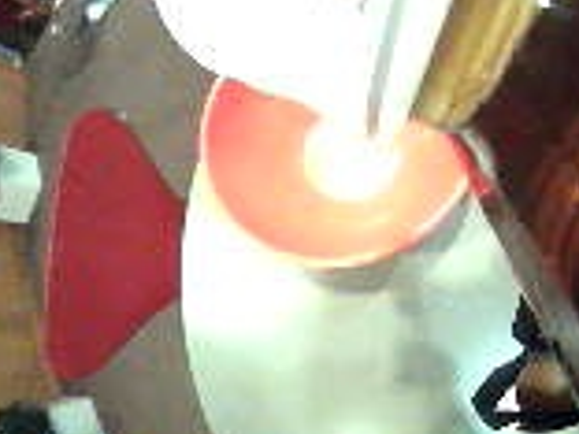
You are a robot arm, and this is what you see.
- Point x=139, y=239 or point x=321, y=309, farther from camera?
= point x=139, y=239
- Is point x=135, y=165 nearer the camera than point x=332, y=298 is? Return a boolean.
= false
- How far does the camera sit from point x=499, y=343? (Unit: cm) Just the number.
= 16.7
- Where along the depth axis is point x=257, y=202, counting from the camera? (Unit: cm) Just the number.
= 20.0
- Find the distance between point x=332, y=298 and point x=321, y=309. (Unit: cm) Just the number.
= 1.4
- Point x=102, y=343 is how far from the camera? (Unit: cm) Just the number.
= 50.0
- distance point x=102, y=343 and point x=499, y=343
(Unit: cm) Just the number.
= 64.7
